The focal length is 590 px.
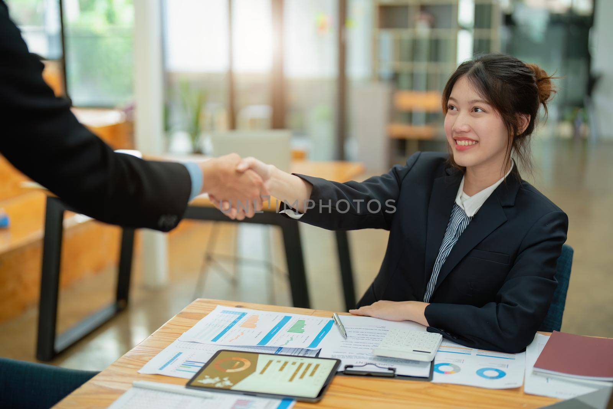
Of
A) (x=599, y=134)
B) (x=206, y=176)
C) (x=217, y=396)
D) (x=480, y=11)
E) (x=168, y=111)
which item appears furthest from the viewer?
(x=599, y=134)

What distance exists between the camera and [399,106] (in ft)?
27.7

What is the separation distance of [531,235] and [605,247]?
3.69 meters

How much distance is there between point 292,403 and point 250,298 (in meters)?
2.58

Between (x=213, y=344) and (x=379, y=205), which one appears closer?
(x=213, y=344)

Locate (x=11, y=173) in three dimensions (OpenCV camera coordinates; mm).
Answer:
(-2065, -217, 4098)

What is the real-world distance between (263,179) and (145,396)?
2.53 feet

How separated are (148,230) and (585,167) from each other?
6636mm

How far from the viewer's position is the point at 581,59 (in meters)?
11.6

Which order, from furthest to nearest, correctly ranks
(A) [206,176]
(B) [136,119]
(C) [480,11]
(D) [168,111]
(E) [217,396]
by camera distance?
(C) [480,11] → (D) [168,111] → (B) [136,119] → (A) [206,176] → (E) [217,396]

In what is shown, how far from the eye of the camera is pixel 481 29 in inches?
333

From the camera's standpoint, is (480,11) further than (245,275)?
Yes

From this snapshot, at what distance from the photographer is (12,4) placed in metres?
5.02

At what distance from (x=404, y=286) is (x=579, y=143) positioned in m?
10.2

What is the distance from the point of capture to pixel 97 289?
3.78 metres

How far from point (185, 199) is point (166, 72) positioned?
5.60 metres

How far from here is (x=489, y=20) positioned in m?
8.40

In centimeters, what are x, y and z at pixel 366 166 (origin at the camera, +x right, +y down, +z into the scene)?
(79, -51, 779)

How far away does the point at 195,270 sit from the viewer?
13.8ft

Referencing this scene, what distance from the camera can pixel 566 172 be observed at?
7.77 metres

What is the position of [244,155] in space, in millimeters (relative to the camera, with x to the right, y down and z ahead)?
(-324, -256, 3053)

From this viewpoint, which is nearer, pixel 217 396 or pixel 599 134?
pixel 217 396

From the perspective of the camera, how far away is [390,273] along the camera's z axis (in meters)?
1.72
